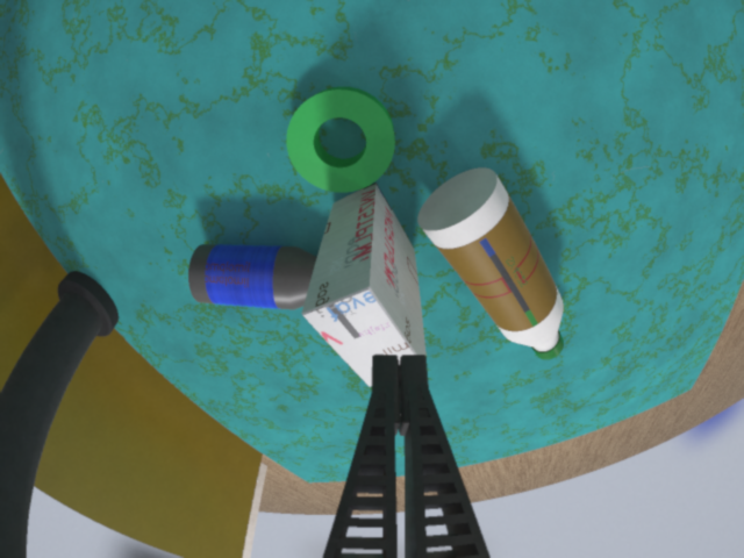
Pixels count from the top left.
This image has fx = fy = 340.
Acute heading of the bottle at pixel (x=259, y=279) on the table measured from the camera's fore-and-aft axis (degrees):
90
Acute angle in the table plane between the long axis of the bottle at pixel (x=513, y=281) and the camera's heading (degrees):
42
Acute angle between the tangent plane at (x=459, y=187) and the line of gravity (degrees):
0
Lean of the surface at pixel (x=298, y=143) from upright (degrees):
90
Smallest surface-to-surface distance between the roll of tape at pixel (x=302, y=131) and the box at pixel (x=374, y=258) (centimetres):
0.6
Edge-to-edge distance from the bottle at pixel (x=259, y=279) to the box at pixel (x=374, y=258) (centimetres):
1.1
